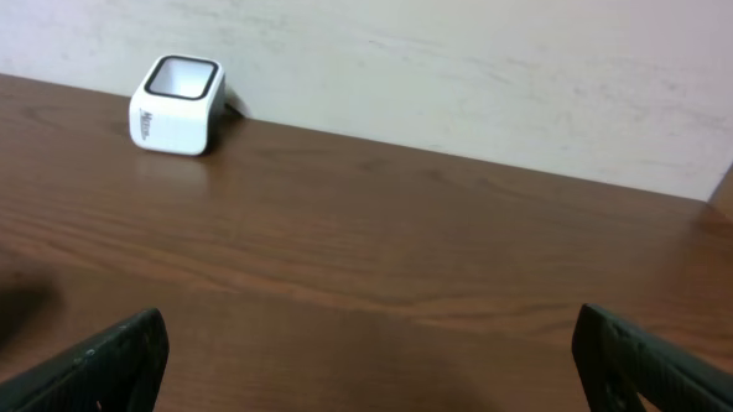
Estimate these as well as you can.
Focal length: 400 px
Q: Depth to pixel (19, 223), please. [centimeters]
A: 33.8
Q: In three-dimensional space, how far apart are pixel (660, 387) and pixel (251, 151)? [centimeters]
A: 50.2
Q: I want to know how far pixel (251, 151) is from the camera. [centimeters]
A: 51.9
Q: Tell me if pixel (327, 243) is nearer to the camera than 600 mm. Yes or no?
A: yes
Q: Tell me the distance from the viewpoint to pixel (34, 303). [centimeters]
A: 27.7
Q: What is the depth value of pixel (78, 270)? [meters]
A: 0.307
